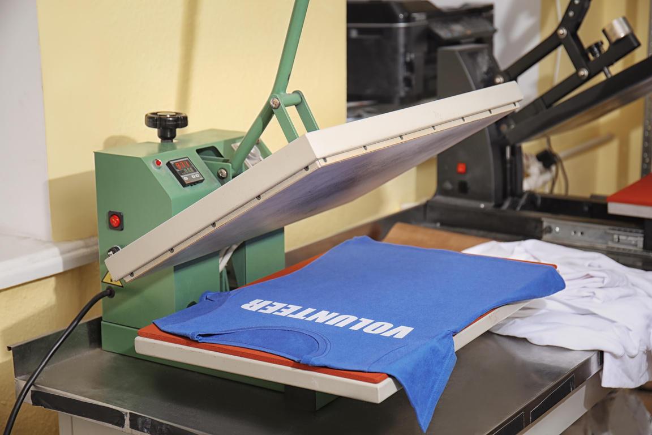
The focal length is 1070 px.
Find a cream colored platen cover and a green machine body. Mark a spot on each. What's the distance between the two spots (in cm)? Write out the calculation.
Cream colored platen cover: pixel (313, 176), depth ≈ 131.5 cm
Green machine body: pixel (151, 204), depth ≈ 150.3 cm
Offset across the image ≈ 23.1 cm
Depth offset = 150.3 - 131.5 = 18.8 cm
Total distance = √(offset across the image² + depth offset²) = √(23.1² + 18.8²) = 29.8 cm
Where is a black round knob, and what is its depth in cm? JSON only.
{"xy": [166, 123], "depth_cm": 156.9}
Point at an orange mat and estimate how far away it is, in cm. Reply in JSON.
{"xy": [258, 353], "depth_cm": 134.3}
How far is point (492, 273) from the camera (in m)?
1.599
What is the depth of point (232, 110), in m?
2.045
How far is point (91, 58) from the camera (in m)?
1.750
